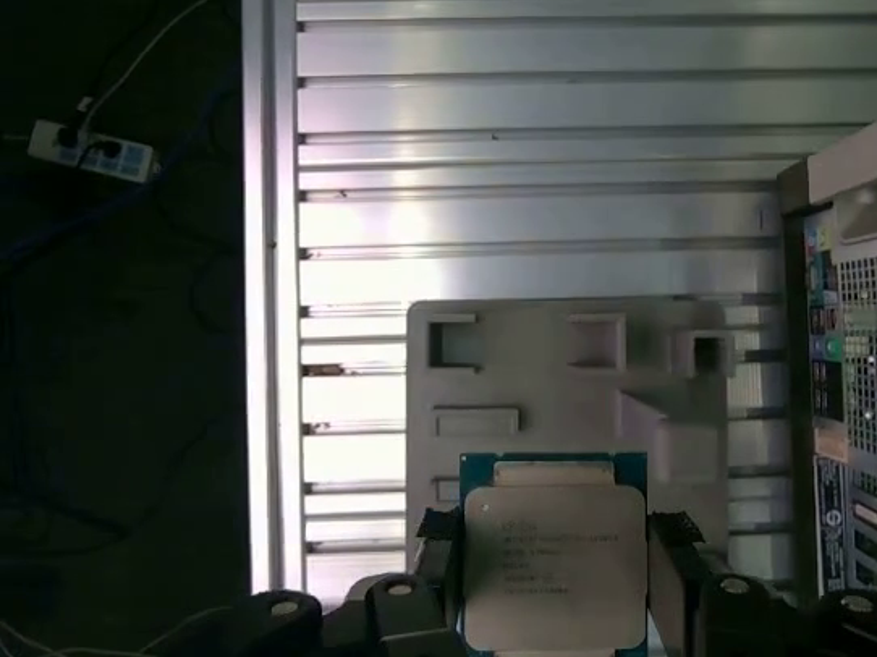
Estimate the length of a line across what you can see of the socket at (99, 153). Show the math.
Real span: about 24.2 cm
Endpoints: (32, 137), (156, 167)
Apparent span = sqrt((156 - 32)^2 + (167 - 137)^2) = 128 px
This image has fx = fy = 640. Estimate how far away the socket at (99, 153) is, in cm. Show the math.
Distance from the camera = focal length * real span / apparent span = 640 * 24.2 / 128 = 121.0 cm
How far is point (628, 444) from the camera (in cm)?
42.8
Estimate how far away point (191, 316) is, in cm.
122.5
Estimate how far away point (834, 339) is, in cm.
39.7
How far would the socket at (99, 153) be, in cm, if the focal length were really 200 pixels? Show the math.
Distance from the camera = focal length * real span / apparent span = 200 * 24.2 / 128 = 37.8 cm
